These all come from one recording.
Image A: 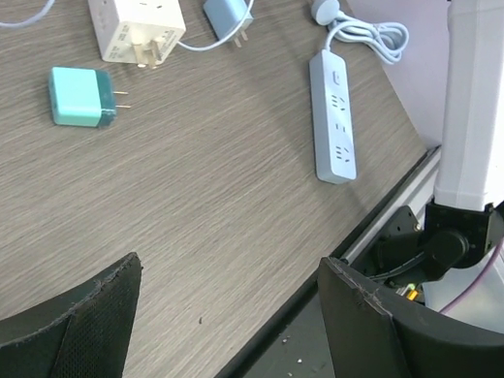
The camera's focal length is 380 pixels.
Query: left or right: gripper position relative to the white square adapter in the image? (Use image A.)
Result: Right
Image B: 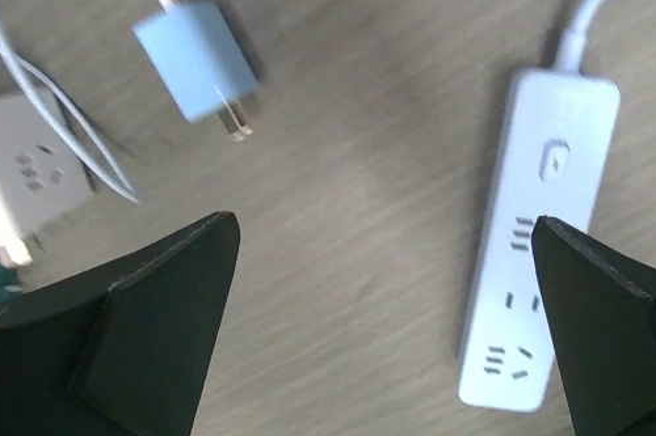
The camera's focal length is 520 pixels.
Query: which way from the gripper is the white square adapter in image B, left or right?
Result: Left
